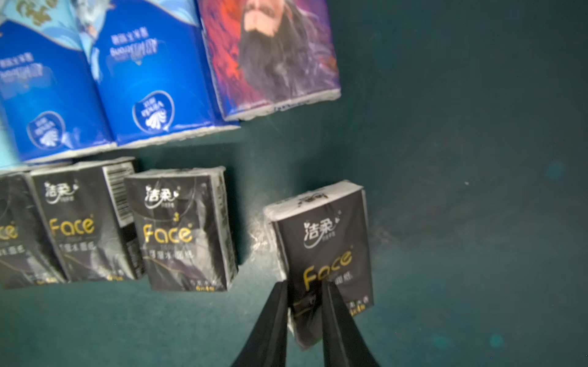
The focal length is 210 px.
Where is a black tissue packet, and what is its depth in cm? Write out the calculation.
Location: (80, 190)
Opposite edges: (82, 162), (95, 280)
Apparent span = sqrt((95 - 82)^2 + (280 - 162)^2) = 119 px
Physical span ≈ 6.2 cm
Distance from the camera = focal length * physical span / apparent span = 210 * 6.2 / 119 = 10.9 cm
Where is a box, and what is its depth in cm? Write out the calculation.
Location: (272, 60)
Opposite edges: (209, 62), (332, 41)
Apparent span = sqrt((332 - 209)^2 + (62 - 41)^2) = 125 px
Physical span ≈ 5.2 cm
Distance from the camera = focal length * physical span / apparent span = 210 * 5.2 / 125 = 8.7 cm
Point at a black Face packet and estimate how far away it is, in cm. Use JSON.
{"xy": [317, 223], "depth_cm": 9.0}
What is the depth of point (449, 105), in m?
0.107
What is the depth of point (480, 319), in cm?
12.8
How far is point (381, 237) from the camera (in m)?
0.123
